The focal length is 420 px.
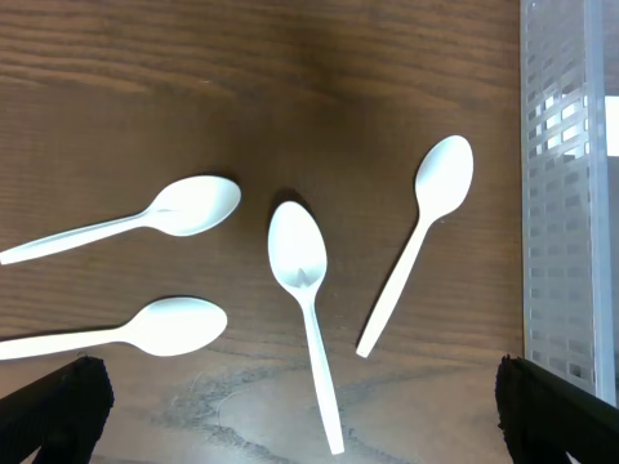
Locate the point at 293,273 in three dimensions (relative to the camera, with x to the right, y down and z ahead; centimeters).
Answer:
(-1.1, 2.8, 27.8)

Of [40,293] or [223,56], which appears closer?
[40,293]

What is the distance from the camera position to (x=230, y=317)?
0.280 m

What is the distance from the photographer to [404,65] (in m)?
0.307

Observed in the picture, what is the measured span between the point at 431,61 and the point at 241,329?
0.771 ft

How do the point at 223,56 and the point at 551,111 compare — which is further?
the point at 223,56

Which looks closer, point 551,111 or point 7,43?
point 551,111

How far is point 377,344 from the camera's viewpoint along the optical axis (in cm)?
28.4

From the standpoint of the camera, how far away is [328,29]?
1.004 feet

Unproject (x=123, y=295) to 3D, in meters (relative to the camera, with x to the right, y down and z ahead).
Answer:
(-0.125, 0.043, 0.276)

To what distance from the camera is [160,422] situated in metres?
0.270

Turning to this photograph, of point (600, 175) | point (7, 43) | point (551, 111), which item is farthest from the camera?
point (7, 43)

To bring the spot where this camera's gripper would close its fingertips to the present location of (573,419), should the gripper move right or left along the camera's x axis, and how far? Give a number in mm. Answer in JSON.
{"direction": "right", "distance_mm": 47}

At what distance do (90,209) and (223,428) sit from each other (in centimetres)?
17.2

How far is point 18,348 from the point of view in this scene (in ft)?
0.878

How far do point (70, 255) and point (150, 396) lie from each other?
10.8 centimetres

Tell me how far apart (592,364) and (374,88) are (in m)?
0.215

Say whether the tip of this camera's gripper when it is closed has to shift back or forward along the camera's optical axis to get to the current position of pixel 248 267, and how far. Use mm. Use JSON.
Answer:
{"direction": "forward", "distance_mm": 189}

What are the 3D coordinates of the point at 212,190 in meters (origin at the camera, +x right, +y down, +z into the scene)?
(-0.065, -0.028, 0.276)

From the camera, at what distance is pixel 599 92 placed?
0.220 metres

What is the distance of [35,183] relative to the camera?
28.0cm

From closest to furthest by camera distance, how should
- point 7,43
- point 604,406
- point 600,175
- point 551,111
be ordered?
1. point 604,406
2. point 600,175
3. point 551,111
4. point 7,43

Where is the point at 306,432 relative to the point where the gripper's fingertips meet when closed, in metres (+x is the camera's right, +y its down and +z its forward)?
(0.001, 0.098, 0.180)

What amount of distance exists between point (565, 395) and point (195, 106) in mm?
279

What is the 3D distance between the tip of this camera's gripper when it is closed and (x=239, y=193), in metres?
0.195

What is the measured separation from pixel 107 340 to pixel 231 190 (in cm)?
12.9

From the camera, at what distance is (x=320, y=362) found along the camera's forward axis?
280 millimetres
